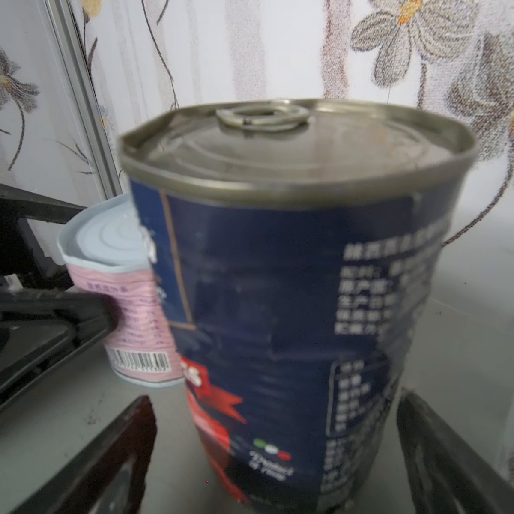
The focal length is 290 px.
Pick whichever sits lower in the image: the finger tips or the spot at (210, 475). the spot at (210, 475)
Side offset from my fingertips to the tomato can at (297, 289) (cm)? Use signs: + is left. -0.4
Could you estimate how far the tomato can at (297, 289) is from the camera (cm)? 4.7
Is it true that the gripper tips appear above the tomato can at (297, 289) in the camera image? no
